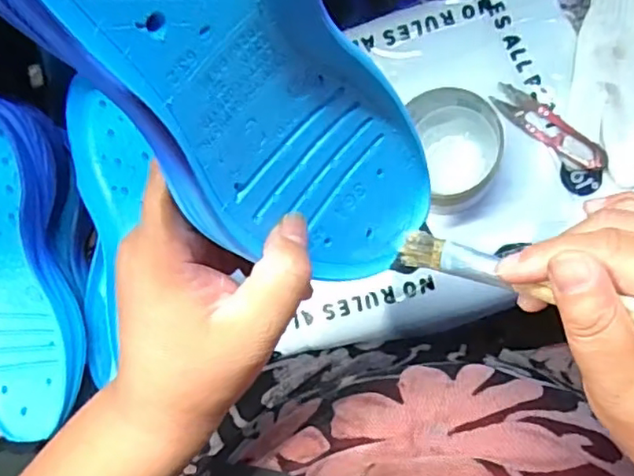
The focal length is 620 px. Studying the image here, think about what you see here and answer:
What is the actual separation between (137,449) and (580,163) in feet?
1.253

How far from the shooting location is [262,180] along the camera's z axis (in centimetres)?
24.8

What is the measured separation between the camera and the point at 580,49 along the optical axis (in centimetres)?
49.2

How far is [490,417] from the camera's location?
1.031ft

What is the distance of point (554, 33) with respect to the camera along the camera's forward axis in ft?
1.639

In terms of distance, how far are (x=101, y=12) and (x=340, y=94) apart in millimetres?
106

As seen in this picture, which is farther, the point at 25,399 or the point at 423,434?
the point at 25,399

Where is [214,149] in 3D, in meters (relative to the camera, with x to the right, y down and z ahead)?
(-0.036, -0.030, 0.222)

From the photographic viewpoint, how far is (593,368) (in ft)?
0.723

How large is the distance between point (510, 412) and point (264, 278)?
0.527 ft

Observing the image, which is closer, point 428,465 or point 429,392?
point 428,465

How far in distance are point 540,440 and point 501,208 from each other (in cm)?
23.0

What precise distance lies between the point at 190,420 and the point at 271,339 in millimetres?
49

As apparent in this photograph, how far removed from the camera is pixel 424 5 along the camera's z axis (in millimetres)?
526

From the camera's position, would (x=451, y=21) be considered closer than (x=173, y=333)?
No

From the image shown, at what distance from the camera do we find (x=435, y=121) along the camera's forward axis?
1.568 ft

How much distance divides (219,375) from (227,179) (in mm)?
79

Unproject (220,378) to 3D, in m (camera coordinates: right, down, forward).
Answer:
(-0.039, 0.057, 0.251)

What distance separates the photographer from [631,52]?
481mm

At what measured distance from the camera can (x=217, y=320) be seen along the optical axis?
0.816 feet

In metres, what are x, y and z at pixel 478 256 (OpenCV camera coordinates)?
(0.072, 0.009, 0.275)

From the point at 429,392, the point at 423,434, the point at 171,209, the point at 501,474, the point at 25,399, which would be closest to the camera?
the point at 171,209

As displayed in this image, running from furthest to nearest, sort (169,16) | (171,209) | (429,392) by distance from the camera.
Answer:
(429,392) → (171,209) → (169,16)
